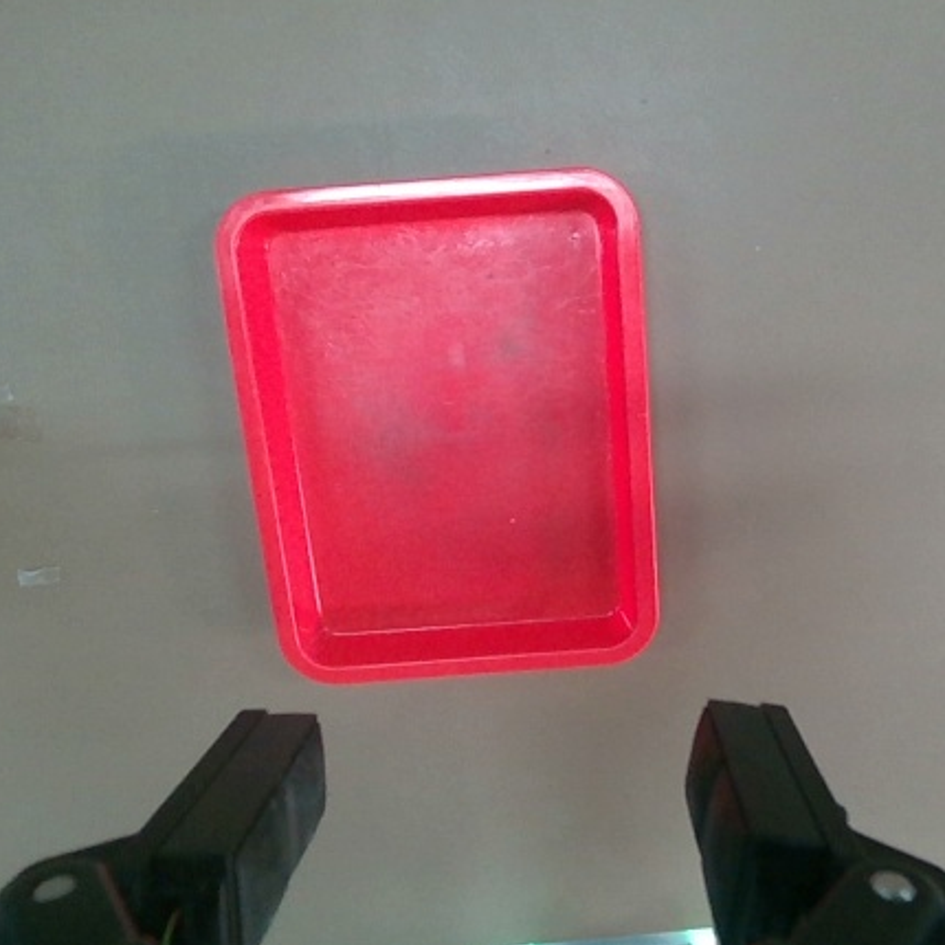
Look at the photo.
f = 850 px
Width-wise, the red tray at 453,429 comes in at 26.7 cm.
